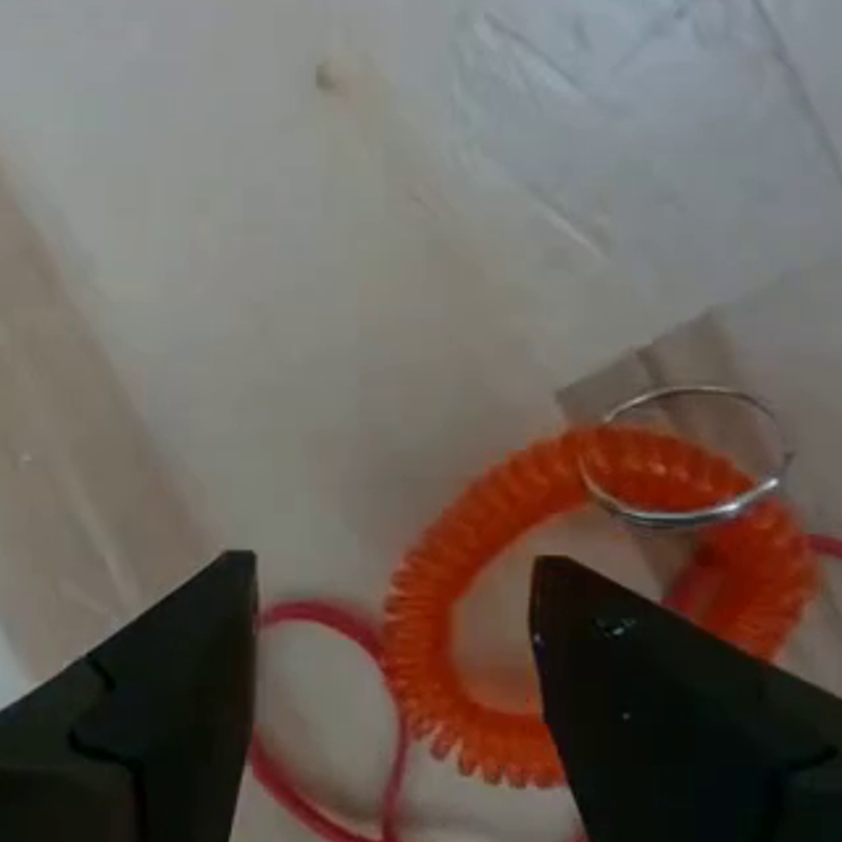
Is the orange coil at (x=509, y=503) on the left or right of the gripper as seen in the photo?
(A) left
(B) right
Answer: B
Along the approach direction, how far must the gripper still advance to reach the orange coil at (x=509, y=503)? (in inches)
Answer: 0.2 in
